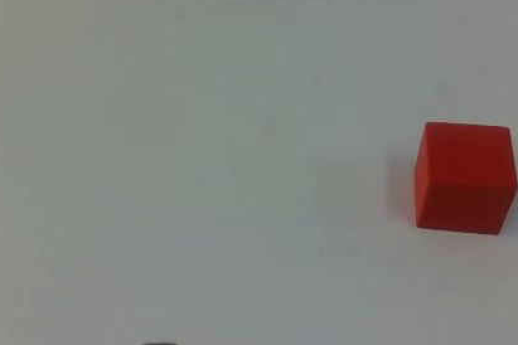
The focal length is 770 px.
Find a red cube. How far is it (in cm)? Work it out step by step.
Pixel: (465, 175)
Opposite edges: (462, 230), (469, 125)
Size in the image = √((469 − 462)² + (230 − 125)²) = 105 px
Real size ≈ 6.3 cm
Depth = focal length × real size ÷ size in the image = 770 × 6.3 ÷ 105 = 46.2 cm
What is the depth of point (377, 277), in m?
0.457
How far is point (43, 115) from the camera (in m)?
0.560
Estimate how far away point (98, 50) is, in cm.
60.4
